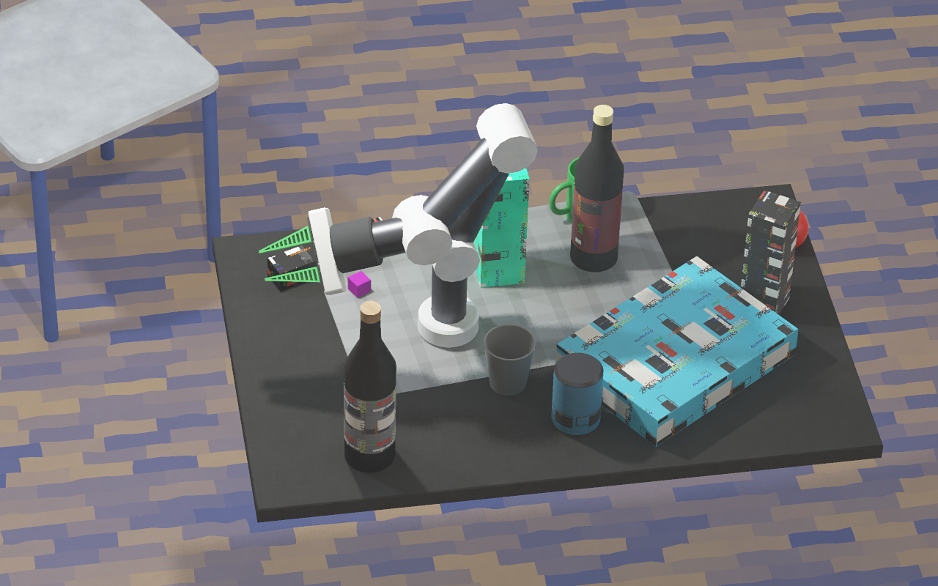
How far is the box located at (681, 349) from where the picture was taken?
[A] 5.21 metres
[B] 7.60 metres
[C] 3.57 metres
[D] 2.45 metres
[A]
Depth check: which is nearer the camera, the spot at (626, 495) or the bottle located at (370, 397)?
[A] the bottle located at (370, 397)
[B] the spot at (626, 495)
[A]
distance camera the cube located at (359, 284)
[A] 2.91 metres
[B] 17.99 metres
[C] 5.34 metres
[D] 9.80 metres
[C]
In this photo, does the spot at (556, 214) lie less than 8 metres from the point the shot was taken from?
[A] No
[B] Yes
[B]
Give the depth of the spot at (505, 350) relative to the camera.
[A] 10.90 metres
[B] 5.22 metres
[B]
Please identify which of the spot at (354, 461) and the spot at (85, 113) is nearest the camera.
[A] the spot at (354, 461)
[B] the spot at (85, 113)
[A]
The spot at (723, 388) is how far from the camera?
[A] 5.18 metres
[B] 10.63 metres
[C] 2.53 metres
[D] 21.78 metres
[A]
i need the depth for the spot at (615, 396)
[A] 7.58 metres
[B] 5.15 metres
[B]
